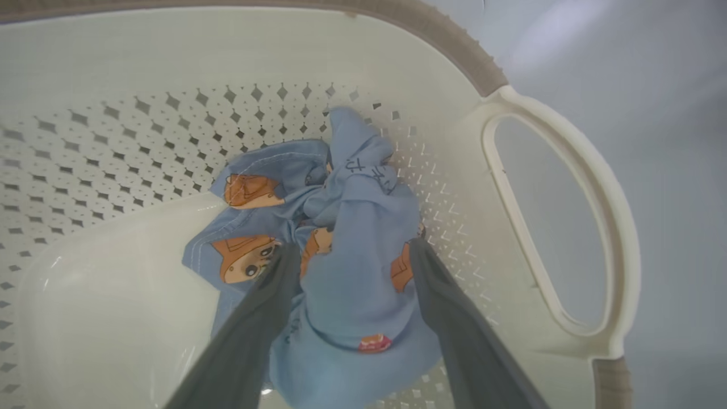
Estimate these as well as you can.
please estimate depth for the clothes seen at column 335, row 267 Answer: around 13 centimeters
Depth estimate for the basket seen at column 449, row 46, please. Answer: around 12 centimeters
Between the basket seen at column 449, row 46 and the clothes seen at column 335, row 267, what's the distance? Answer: around 11 centimeters
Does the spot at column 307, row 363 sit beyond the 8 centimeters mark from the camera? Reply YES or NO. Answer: YES
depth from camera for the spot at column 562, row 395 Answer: around 12 centimeters
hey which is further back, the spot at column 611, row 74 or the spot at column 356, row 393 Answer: the spot at column 611, row 74
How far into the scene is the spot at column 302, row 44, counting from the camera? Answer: around 12 centimeters
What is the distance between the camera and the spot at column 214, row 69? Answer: around 12 centimeters
